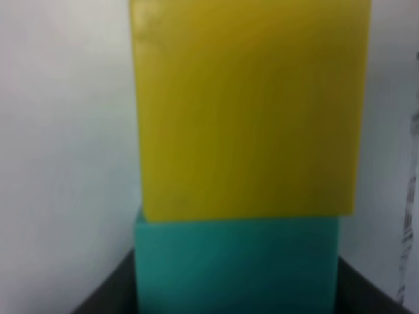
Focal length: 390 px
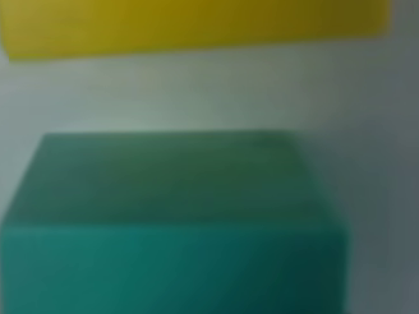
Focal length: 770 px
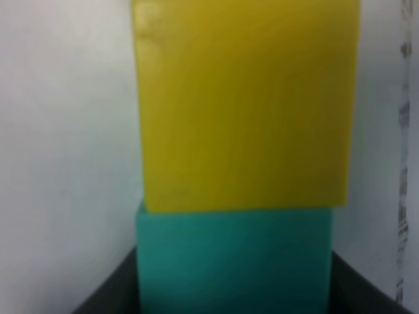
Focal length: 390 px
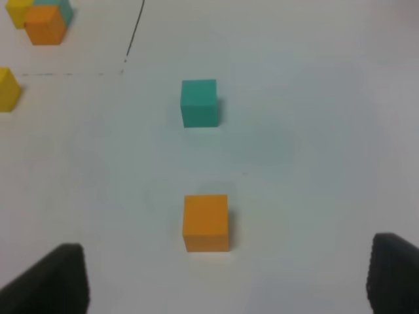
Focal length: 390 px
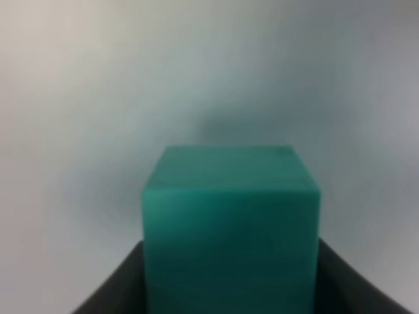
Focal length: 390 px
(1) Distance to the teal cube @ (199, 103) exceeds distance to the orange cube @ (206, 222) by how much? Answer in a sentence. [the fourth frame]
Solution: The camera's distance to the teal cube @ (199, 103) is greater than its distance to the orange cube @ (206, 222) by 92 mm.
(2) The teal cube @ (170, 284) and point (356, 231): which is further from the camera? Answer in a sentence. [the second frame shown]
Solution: When the teal cube @ (170, 284) and point (356, 231) are compared by camera distance, the farther is point (356, 231).
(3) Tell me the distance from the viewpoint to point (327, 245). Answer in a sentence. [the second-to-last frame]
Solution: Point (327, 245) lies at roughly 370 mm from the camera.
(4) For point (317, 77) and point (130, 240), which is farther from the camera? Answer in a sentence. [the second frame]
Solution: Looking at point (317, 77) and point (130, 240), the one further back is point (317, 77).
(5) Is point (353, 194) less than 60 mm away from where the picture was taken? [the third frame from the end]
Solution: no
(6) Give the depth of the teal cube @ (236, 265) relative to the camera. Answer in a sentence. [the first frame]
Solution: From the lens, the teal cube @ (236, 265) is about 87 mm away.
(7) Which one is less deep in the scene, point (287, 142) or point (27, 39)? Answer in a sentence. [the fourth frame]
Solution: The nearer to the camera, of point (287, 142) and point (27, 39), is point (287, 142).
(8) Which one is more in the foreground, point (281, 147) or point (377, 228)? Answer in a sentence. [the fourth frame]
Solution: Out of point (281, 147) and point (377, 228), closest to the camera is point (377, 228).
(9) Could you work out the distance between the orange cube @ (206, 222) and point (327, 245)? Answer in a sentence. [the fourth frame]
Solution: The actual distance between the orange cube @ (206, 222) and point (327, 245) is close to 117 mm.
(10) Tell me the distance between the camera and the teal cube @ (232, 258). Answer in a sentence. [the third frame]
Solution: The range from the camera to the teal cube @ (232, 258) is 88 mm.
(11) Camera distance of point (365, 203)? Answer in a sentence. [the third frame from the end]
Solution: Seen from the camera, point (365, 203) lies at a depth of 123 mm.
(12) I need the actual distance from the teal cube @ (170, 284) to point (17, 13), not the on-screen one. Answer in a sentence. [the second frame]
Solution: The vector from the teal cube @ (170, 284) to point (17, 13) has a length of 47 mm.
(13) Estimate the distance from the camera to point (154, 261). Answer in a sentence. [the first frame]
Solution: The estimated depth of point (154, 261) from the camera is 87 mm.
